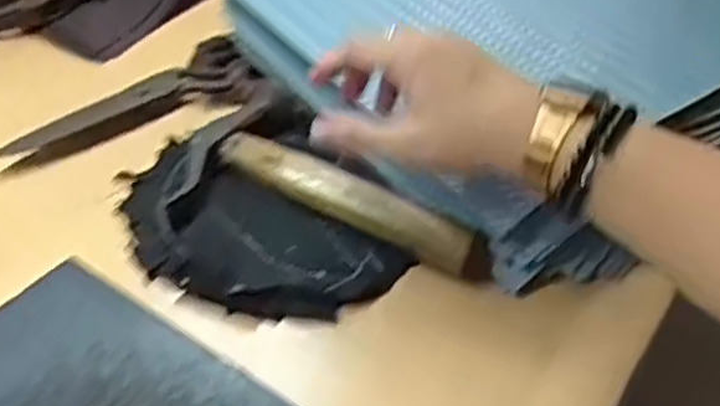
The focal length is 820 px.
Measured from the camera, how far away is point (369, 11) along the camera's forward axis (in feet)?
1.921

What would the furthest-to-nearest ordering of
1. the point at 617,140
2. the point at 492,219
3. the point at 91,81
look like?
the point at 91,81 > the point at 492,219 > the point at 617,140

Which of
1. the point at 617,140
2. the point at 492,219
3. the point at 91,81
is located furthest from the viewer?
the point at 91,81

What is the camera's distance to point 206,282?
0.483 meters

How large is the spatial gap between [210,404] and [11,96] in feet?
1.111

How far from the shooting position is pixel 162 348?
422 millimetres

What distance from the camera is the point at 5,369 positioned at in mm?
397

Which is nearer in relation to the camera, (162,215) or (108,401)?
(108,401)

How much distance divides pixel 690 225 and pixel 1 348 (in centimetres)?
34.4

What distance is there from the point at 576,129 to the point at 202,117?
283mm

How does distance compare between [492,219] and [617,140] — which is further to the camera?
[492,219]

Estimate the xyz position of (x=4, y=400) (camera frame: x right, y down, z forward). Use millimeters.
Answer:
(-169, 94, 388)

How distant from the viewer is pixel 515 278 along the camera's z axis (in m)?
0.500

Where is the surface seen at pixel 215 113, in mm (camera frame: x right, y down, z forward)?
(-104, -64, 586)

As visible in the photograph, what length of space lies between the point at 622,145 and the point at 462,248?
125 mm

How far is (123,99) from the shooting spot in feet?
1.906

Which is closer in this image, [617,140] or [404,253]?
[617,140]

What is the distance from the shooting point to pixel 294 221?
0.517 m

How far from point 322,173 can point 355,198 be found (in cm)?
2.7

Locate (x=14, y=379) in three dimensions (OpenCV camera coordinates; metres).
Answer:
(-0.167, 0.085, 0.396)

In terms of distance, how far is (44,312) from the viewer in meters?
0.421

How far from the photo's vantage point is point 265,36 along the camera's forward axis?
588mm

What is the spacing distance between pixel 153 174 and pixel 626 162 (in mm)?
301
